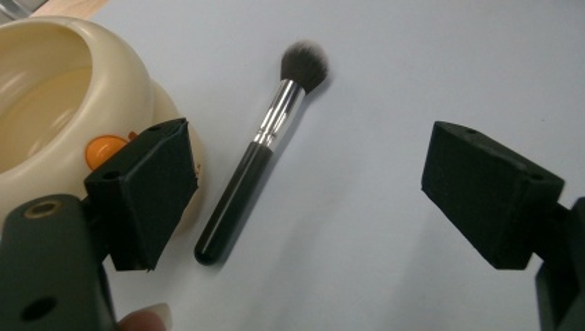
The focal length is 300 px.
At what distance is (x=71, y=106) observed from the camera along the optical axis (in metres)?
0.180

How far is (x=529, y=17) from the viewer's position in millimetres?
233

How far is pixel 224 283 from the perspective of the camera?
0.580 ft

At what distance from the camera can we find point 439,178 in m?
0.096

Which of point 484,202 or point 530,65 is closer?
point 484,202

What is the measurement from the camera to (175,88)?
9.41 inches

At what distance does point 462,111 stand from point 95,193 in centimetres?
21.8

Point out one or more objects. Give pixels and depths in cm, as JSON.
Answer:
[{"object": "brush", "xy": [254, 155], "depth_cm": 19.0}]

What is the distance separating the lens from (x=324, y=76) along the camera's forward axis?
0.215 meters

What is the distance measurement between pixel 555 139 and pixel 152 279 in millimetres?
270

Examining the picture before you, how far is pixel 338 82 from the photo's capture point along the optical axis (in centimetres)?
22.5

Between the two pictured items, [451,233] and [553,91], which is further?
[553,91]

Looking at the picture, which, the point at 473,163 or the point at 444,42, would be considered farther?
the point at 444,42

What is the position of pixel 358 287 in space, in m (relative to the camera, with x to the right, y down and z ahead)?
(0.037, 0.069, 0.168)

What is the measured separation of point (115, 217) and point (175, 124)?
3.5 cm

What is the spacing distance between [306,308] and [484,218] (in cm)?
11.8

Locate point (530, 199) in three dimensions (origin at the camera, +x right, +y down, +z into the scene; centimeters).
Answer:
(5.5, 0.8, 6.8)

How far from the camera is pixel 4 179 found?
4.15 inches
